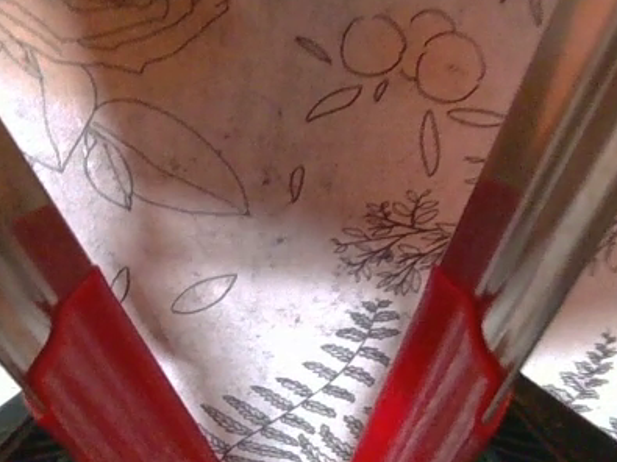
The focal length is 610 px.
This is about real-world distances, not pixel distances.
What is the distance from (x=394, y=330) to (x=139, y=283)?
0.042 meters

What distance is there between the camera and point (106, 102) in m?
0.078

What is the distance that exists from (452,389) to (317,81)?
0.140 feet

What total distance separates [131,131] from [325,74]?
0.089ft

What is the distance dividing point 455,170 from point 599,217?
0.023 m

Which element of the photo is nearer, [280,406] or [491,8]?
[491,8]

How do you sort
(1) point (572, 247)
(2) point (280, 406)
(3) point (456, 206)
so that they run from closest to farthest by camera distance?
(1) point (572, 247)
(3) point (456, 206)
(2) point (280, 406)

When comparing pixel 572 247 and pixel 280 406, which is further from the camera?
pixel 280 406

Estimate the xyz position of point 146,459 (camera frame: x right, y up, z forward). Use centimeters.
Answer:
(-2.3, -3.2, 8.8)

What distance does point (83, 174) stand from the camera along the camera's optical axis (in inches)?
3.29

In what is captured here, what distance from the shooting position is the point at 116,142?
8.1cm

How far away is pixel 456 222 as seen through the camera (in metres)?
0.090

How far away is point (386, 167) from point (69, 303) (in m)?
0.045

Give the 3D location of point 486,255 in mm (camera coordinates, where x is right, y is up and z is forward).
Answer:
(21, -3, 75)

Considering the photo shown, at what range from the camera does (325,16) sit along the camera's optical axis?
0.240 ft

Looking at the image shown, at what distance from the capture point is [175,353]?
10.3 cm

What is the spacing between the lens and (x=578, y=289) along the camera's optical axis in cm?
9.8

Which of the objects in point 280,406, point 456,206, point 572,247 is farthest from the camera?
point 280,406

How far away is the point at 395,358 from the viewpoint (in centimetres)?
9.6

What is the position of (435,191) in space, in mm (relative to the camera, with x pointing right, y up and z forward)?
(18, 6, 88)

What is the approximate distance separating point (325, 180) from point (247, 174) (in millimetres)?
11

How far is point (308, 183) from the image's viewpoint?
0.086m

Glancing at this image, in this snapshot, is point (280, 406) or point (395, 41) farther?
point (280, 406)
